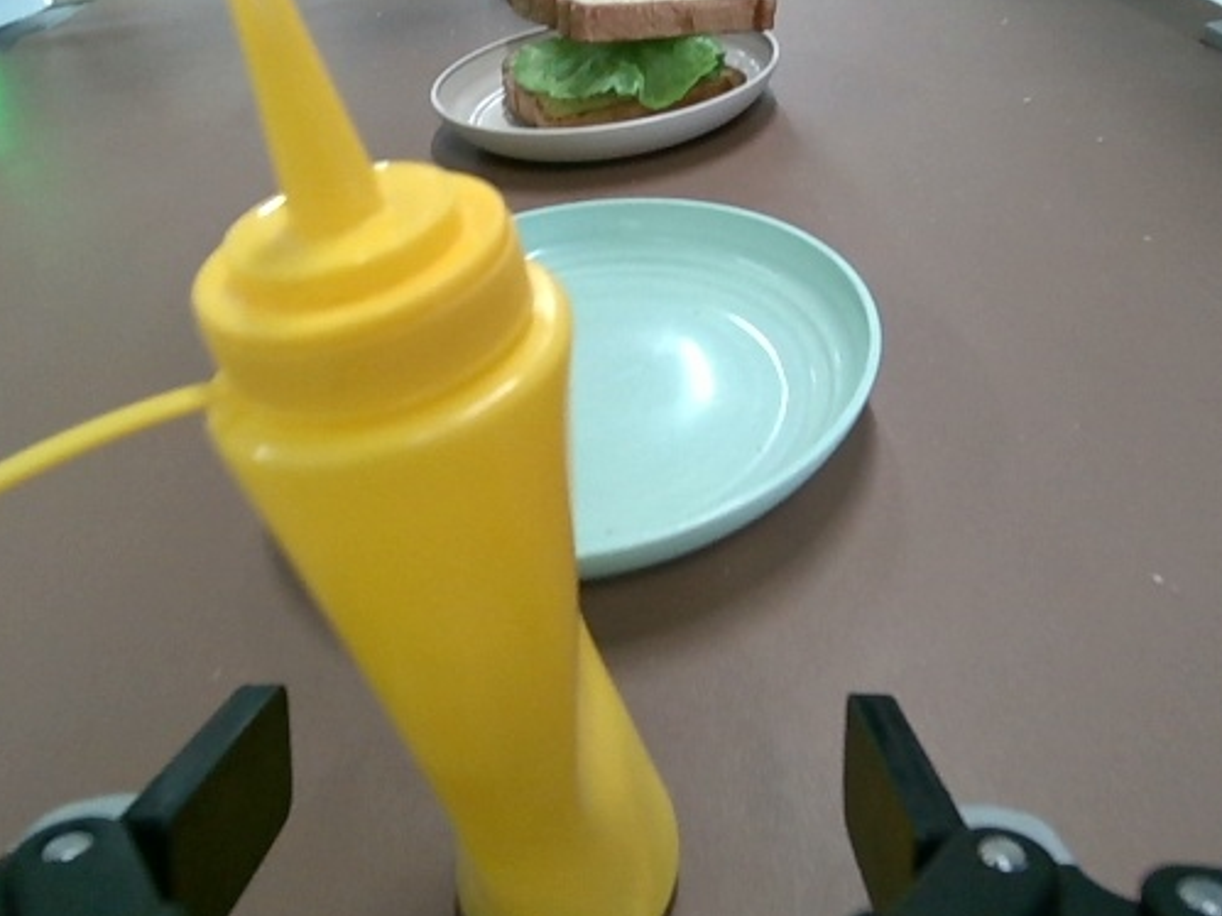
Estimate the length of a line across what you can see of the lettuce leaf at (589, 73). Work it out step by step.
Real size ≈ 10.5 cm
Opposite edges: (515, 73), (711, 73)
Size in pixels = 711 - 515 = 196 px
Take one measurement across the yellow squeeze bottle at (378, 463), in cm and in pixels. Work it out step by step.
Real size ≈ 3.6 cm
Opposite edges: (247, 491), (563, 426)
Size in pixels = √((563 - 247)² + (491 - 426)²) = 323 px
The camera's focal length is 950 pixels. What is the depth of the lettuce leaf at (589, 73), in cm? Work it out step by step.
Depth = focal length × real size / size in pixels = 950 × 10.5 / 196 = 50.9 cm
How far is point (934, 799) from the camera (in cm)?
11.5
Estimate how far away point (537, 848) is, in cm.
15.1
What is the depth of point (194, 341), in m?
0.393
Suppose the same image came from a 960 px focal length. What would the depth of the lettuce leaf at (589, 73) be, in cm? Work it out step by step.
Depth = focal length × real size / size in pixels = 960 × 10.5 / 196 = 51.4 cm
